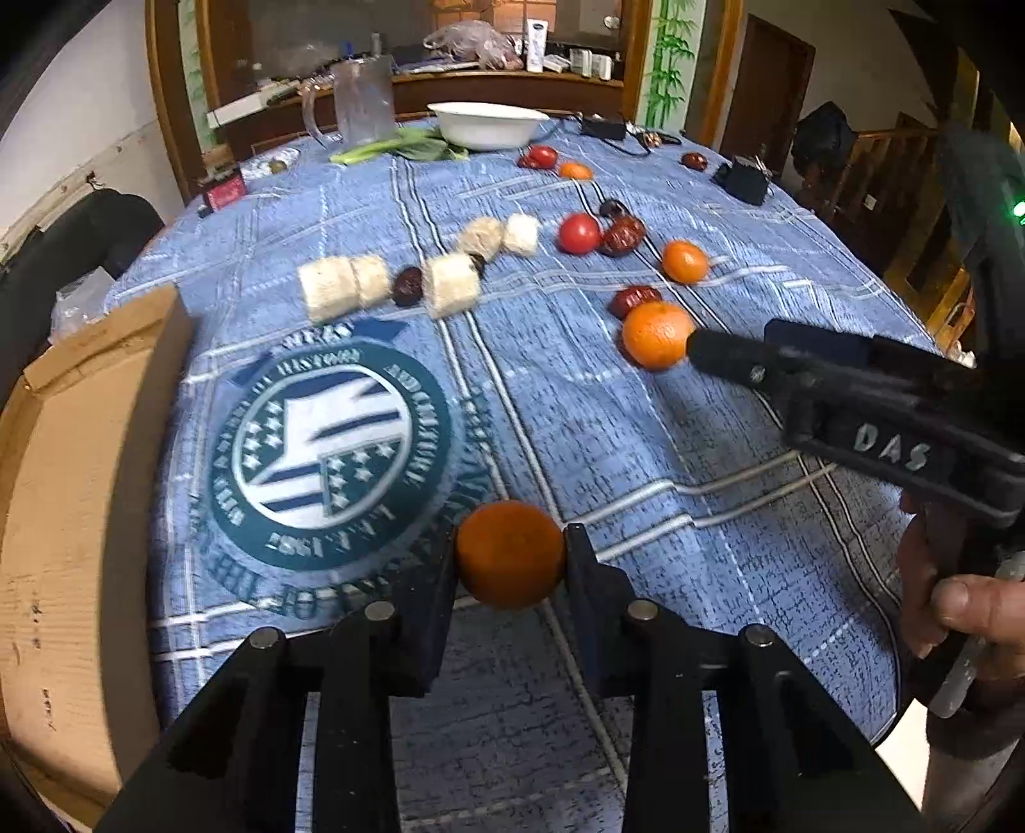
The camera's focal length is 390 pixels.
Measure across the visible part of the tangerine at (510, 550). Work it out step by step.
Physical size ≈ 3.2 cm
Edge pixels: (510, 500), (510, 609)
Size in pixels = 609 − 500 = 109 px
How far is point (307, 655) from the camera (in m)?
0.065
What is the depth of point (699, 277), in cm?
22.9
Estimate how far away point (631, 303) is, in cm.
20.0
